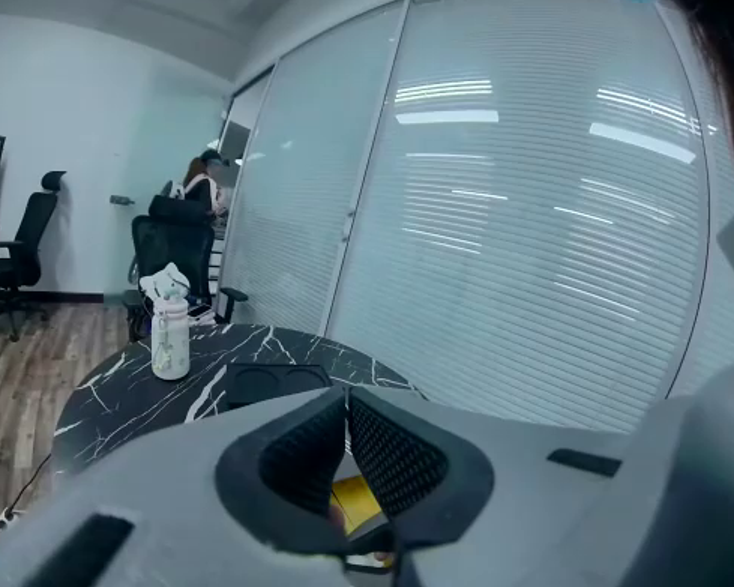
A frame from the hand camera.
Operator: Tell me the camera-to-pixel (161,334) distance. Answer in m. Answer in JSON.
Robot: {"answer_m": 0.321}
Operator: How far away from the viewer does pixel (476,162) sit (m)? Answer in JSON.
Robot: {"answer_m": 0.581}
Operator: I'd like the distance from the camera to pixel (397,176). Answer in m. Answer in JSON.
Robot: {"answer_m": 0.717}
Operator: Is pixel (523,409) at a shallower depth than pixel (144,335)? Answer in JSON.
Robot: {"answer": true}
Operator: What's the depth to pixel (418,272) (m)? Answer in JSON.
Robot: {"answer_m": 0.699}
